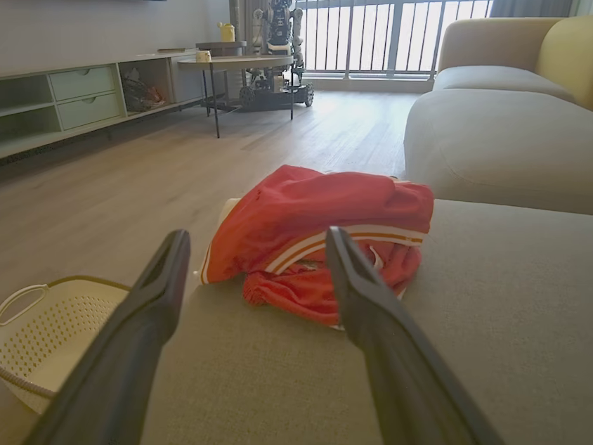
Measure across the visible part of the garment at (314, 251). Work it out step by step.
Real size ≈ 13.3 cm
Edges: (297, 314), (336, 173)
Size in the image = √((336 - 297)² + (314 - 173)²) = 146 px
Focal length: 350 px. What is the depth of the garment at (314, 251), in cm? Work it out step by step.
Distance = focal length × real size / size in the image = 350 × 13.3 / 146 = 31.9 cm
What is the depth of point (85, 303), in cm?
71.7
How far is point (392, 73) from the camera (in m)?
3.195
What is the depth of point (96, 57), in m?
2.066
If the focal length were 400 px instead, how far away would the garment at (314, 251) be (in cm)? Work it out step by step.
Distance = focal length × real size / size in the image = 400 × 13.3 / 146 = 36.4 cm
